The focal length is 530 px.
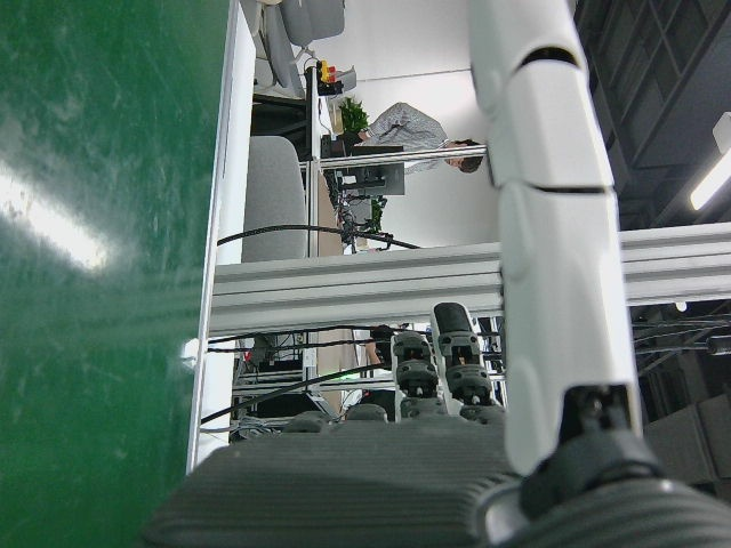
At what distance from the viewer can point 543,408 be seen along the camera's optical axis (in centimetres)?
8.4

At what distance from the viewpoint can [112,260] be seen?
238 millimetres

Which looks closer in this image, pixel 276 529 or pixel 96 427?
pixel 276 529

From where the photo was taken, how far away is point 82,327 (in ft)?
0.698

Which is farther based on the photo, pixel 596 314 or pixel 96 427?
pixel 96 427

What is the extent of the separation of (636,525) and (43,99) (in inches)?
8.93

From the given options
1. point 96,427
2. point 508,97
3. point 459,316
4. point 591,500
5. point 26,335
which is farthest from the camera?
point 459,316

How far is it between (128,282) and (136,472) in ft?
0.291

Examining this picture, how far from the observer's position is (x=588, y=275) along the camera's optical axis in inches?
3.38

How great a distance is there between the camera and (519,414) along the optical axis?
8.6 centimetres

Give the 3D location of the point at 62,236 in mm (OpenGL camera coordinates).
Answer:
(-117, 16, -204)

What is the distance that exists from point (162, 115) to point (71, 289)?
0.134m

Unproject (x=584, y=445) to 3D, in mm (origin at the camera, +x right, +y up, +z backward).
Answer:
(32, -25, -79)

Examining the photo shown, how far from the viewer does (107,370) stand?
22.8 centimetres

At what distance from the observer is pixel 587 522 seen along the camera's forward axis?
0.068 m

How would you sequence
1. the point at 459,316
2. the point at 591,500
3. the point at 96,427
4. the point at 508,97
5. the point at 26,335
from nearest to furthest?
the point at 591,500 < the point at 508,97 < the point at 26,335 < the point at 96,427 < the point at 459,316

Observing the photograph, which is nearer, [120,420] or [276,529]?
[276,529]

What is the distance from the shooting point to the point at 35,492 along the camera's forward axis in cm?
18.0

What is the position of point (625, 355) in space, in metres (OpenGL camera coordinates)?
(0.040, -0.012, -0.083)

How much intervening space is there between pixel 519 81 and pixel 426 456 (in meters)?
0.069

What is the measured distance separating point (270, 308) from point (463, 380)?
0.911 ft

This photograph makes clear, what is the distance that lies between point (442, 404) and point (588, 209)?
5.51 inches

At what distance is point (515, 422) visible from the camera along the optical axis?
3.41 inches
